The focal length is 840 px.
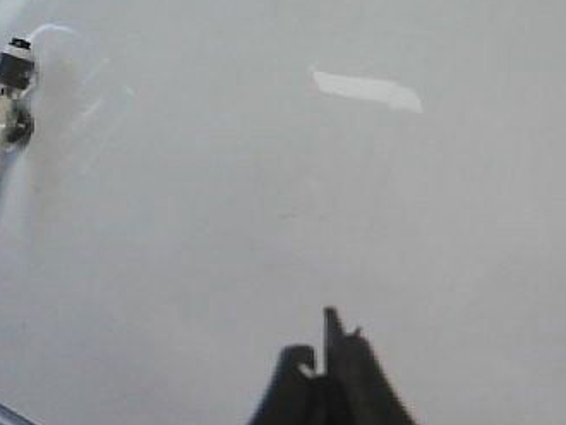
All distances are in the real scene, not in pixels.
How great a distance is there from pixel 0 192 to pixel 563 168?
0.413 metres

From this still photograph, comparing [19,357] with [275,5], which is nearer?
[275,5]

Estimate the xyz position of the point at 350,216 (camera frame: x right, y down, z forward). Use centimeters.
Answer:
(3.8, 0.2, 46.9)

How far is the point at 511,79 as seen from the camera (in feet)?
1.375

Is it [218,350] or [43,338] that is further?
[43,338]

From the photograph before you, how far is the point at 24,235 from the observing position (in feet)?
2.030

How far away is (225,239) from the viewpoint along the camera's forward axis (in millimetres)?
519

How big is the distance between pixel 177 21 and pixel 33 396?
283 mm

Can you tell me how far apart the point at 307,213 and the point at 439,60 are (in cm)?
11.5

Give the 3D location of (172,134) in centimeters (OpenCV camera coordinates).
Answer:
(-7.1, -5.0, 54.4)

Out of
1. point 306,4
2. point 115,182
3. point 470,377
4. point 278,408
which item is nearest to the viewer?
point 278,408

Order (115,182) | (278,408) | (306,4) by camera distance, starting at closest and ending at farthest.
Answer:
(278,408) → (306,4) → (115,182)

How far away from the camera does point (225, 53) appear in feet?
1.715

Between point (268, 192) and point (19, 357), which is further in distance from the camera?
point (19, 357)

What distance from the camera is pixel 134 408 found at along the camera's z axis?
55.6 cm

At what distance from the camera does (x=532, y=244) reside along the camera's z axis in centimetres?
40.8

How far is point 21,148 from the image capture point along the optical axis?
0.622 meters

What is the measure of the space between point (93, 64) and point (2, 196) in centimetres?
12.8

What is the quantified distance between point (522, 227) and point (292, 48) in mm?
174

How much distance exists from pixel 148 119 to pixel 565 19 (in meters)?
0.273

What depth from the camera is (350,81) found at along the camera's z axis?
0.473 metres

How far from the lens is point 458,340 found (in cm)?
42.8

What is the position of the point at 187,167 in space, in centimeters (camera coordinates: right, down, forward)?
(-6.0, -2.9, 53.7)
